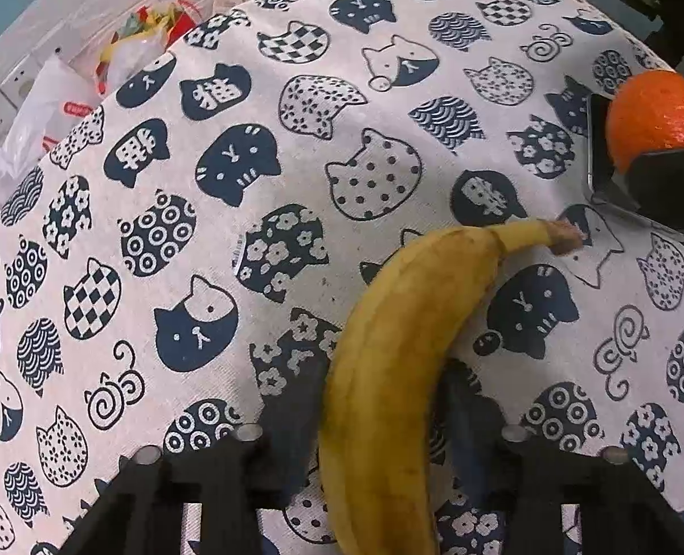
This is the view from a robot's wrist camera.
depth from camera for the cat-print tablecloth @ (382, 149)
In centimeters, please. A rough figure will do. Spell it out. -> fourteen centimetres
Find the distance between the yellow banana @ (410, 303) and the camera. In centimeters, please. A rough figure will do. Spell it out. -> ten centimetres
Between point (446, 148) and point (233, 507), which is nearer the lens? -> point (233, 507)
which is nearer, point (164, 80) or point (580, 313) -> point (580, 313)
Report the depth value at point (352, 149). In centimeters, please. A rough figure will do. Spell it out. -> fifteen centimetres
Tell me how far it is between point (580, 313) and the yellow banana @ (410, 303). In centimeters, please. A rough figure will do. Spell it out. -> eight centimetres
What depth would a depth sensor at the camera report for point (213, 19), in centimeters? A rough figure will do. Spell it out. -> fifteen centimetres
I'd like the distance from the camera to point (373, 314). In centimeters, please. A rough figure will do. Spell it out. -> ten centimetres
